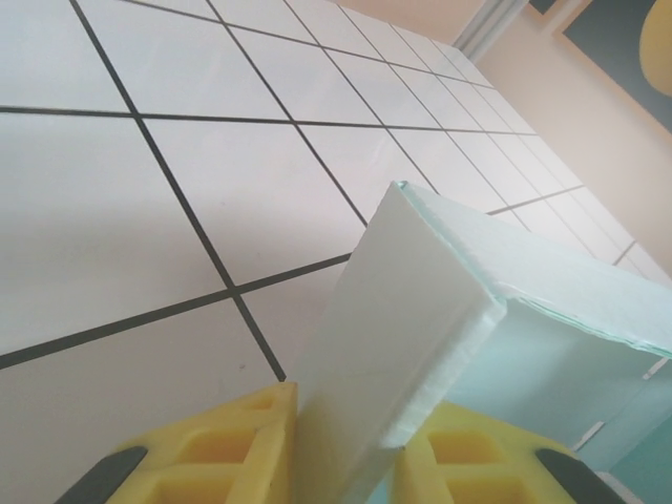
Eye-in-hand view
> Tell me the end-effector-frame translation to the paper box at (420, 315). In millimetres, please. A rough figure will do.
Right 13 mm / up 34 mm / back 13 mm
